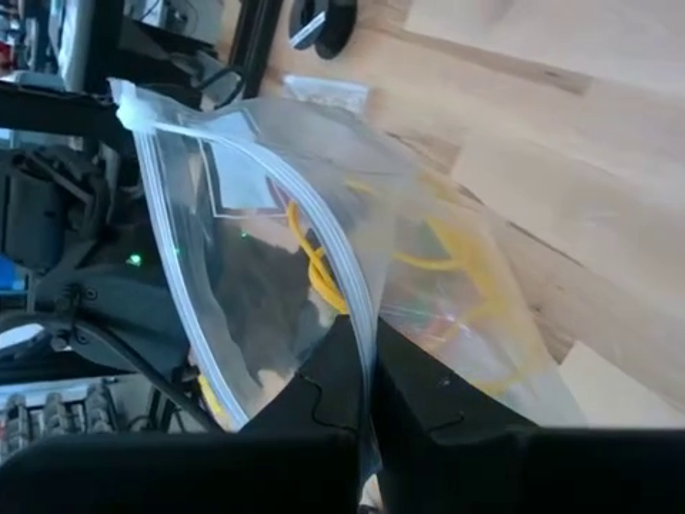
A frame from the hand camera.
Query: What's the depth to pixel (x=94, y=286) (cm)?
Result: About 22.1 cm.
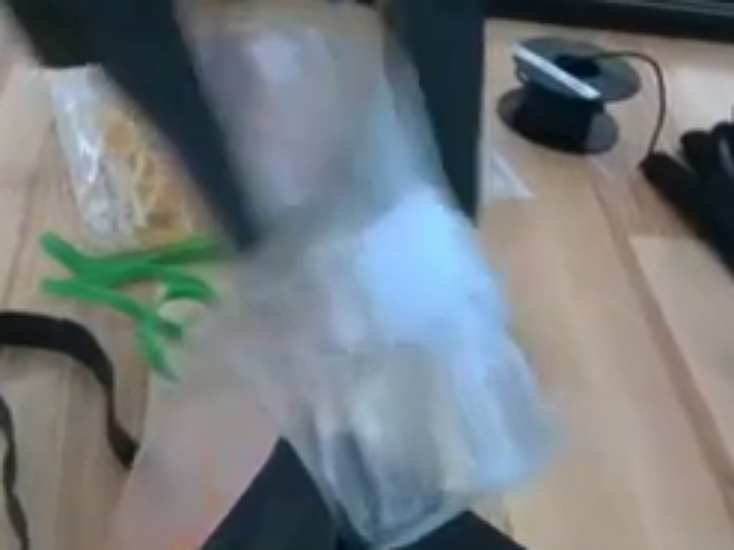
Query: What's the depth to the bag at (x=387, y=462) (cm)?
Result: About 9.3 cm.
